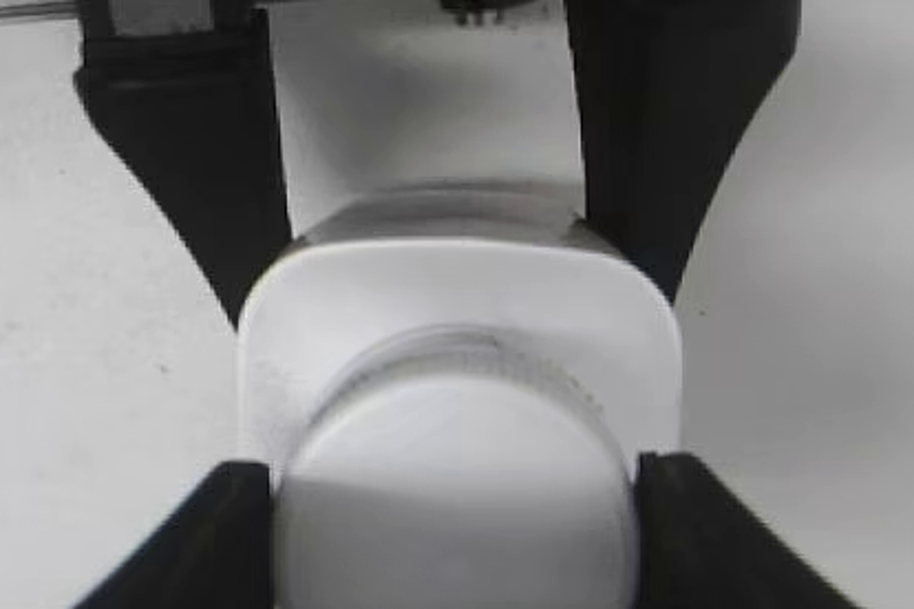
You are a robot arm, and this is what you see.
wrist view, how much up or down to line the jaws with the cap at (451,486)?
1.7 centimetres up.
